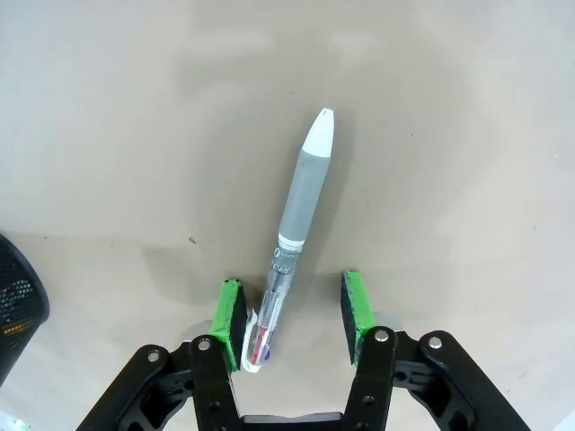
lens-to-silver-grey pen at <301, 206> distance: 12.2 cm
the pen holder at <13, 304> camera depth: 13.4 cm
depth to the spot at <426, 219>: 13.1 cm
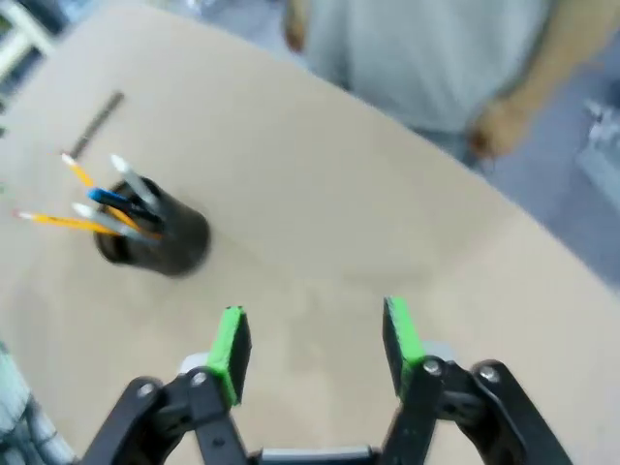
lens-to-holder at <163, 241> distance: 28.9 cm
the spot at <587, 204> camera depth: 115.3 cm
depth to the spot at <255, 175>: 37.7 cm
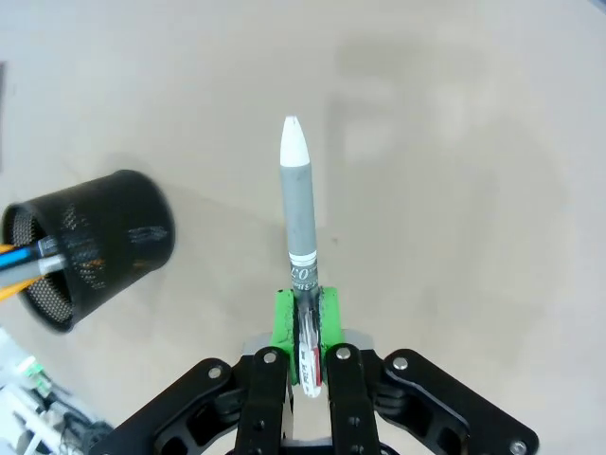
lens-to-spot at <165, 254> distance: 23.3 cm
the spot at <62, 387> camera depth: 38.3 cm
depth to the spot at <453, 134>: 16.8 cm
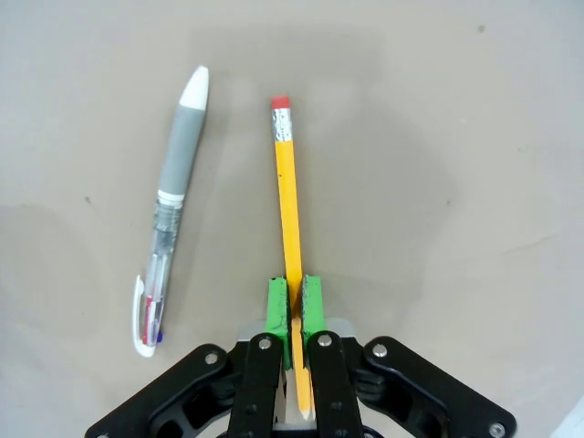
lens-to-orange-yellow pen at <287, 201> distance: 13.3 cm
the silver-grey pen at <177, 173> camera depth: 12.6 cm
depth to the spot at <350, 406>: 7.4 cm
